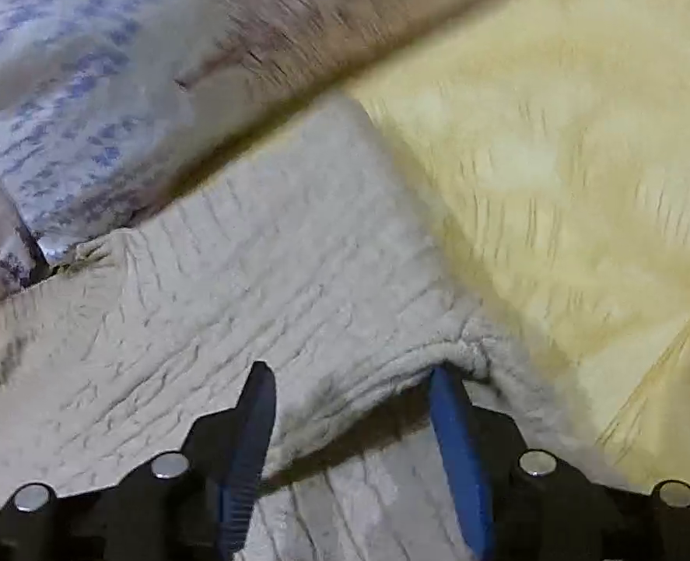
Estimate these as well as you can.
- Looking at this photo, what's the depth of the spot at pixel 539,92? Round it. Answer in a sentence.
- I'd say 8 in.
- Compute the depth of the spot at pixel 212,147 in camera coordinates. Round it. Answer in a sentence.
- It's roughly 11 in from the lens.
- Distance of the spot at pixel 321,245 from the lens? Round it. Tell me briefly.
- Looks like 7 in.
- What is the distance between the camera and the spot at pixel 316,429? Round it. Tell me briefly.
- Roughly 5 in from the viewpoint.
- Distance from the spot at pixel 492,542 to the spot at pixel 657,480? Round it. Tell me briefly.
- Looks like 3 in.
- The spot at pixel 492,542 and the spot at pixel 478,373: which is further from the camera? Answer in a sentence.
- The more distant is the spot at pixel 478,373.
